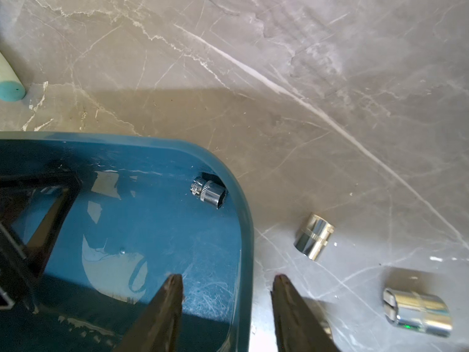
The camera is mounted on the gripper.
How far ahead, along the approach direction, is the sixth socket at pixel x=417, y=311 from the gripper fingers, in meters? About 0.01 meters.
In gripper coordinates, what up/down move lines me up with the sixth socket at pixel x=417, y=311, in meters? It's 0.04 meters down in the gripper's frame.
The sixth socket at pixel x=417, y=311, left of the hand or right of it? Going by the photo, right.
